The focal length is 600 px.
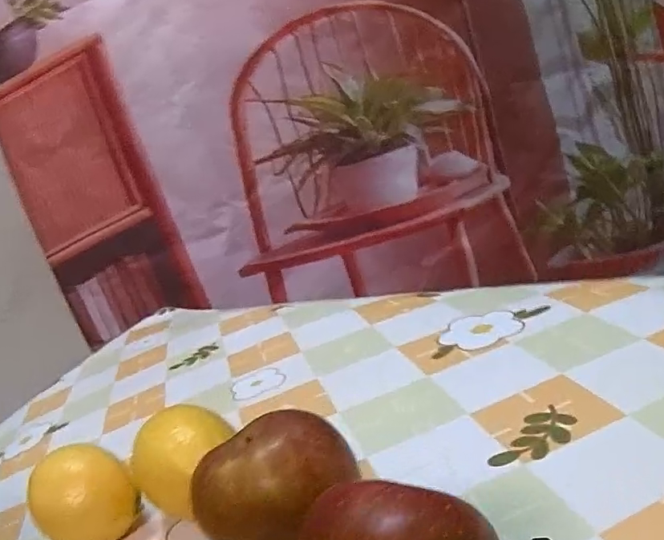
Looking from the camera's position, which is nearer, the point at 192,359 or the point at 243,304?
the point at 192,359

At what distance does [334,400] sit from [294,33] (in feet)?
2.246

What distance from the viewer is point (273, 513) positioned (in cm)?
19.3

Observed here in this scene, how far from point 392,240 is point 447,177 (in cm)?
13.6

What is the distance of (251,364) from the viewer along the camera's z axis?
1.464 ft

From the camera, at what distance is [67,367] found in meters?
1.201

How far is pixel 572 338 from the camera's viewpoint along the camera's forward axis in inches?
12.76

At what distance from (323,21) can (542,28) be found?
0.367 meters

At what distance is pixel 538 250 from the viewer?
3.312ft

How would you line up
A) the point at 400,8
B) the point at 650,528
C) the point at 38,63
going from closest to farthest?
the point at 650,528, the point at 38,63, the point at 400,8

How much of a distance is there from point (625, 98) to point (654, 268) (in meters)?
0.337

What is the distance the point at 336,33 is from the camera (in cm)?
87.6

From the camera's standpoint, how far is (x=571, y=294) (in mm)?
384

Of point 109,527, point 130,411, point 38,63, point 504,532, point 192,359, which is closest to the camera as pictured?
point 504,532

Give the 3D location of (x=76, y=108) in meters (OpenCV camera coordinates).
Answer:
(-0.380, -0.258, 0.826)

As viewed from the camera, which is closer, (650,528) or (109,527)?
(650,528)

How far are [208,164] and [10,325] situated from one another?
2.073 ft

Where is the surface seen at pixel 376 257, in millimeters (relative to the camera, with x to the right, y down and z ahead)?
(70, -21, 963)

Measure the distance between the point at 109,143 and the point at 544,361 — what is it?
2.436ft

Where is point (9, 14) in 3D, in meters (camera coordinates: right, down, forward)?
(-0.494, -0.424, 0.772)

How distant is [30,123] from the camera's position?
0.816 m

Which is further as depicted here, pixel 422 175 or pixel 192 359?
pixel 422 175

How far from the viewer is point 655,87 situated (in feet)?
3.188
